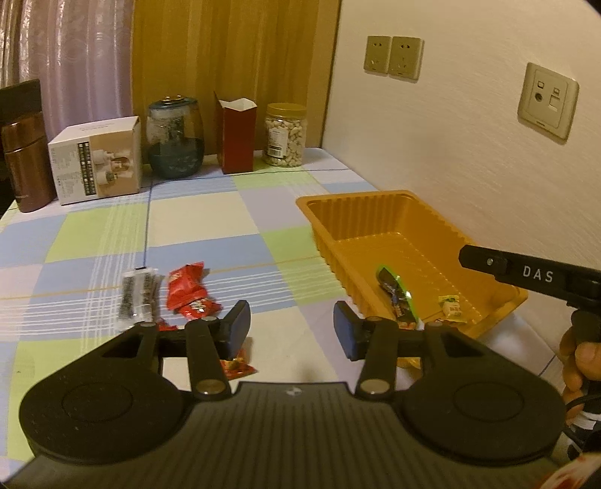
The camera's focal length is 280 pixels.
**How much distance lies between the orange ribbed tray at pixel (375, 210) and the small yellow candy at pixel (452, 308), point to point?
(A) 0.331 m (B) 0.193 m**
B

**In this picture, how far from the camera is the small yellow candy at pixel (452, 308)?
(A) 0.527 m (B) 1.590 m (C) 0.304 m (D) 0.915 m**
C

**Depth of the white box at pixel (98, 161) from the viewer?
(A) 0.422 m (B) 1.037 m (C) 0.662 m**
A

**Find which of the green-edged snack bar at pixel (396, 297) and the open red carton at pixel (237, 135) lies farther from the camera.
(A) the open red carton (B) the green-edged snack bar**
A

**For the log: distance between the white box at pixel (98, 161) and the green-edged snack bar at pixel (396, 297)?
(A) 0.541 m (B) 0.346 m**
A

**How far does the orange ribbed tray at pixel (375, 210) lie from the point of view of this shot?
(A) 1.910 m (B) 0.427 m (C) 0.903 m**
B

**Please determine whether the spot at pixel (524, 163) is closer to the camera than the spot at pixel (156, 119).
(A) No (B) Yes**
B

**I'm wondering how far the spot at pixel (144, 210) is from the open red carton at pixel (237, 135).
(A) 0.118 m (B) 0.237 m (C) 0.167 m (D) 0.336 m**
B

